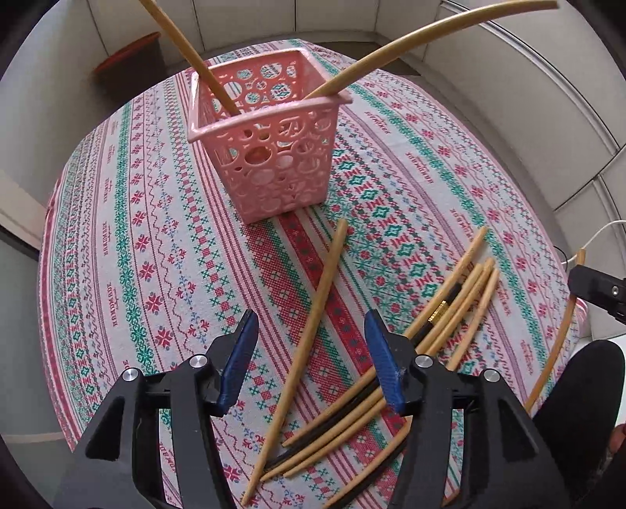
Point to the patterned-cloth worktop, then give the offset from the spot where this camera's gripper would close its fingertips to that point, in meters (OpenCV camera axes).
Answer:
(157, 235), offset (-0.133, -0.052, 0.045)

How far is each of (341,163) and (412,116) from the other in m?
0.13

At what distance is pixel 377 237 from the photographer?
178mm

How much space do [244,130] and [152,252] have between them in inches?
5.45

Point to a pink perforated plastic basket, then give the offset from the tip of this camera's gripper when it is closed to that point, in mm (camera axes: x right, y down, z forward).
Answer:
(270,157), offset (-22, -87, -11)

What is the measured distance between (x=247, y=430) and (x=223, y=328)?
0.07m

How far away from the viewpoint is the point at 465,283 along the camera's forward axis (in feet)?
0.53

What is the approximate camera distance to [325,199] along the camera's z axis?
18.5 centimetres

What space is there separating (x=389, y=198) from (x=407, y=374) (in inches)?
5.97

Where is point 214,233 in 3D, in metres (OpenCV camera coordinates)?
(-0.077, -0.017, 0.177)

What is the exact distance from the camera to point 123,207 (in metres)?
0.18

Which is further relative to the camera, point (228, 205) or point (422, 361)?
point (228, 205)

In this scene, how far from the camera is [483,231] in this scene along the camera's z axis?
0.18 m

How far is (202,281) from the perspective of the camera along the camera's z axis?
163mm

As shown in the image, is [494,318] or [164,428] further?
[494,318]

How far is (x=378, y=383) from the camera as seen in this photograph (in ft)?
0.46

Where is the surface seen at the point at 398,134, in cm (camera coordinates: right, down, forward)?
(9.0, -12.8, 22.1)

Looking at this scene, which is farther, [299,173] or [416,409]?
[299,173]

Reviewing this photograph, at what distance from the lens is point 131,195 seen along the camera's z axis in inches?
7.48
